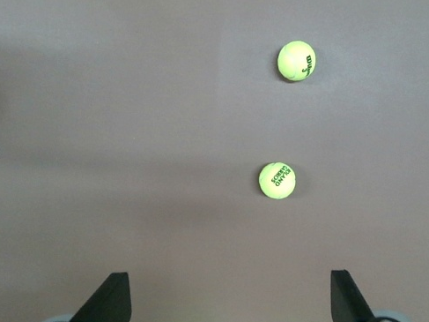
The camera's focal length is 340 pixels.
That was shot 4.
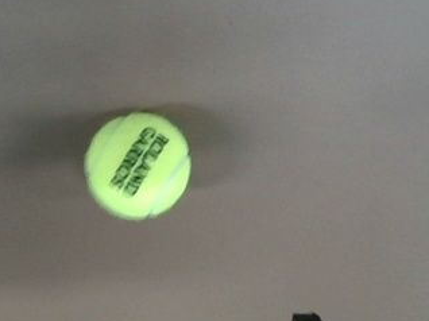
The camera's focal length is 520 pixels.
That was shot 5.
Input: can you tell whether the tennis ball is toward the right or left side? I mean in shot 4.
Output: Right.
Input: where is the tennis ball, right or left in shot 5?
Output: Left.
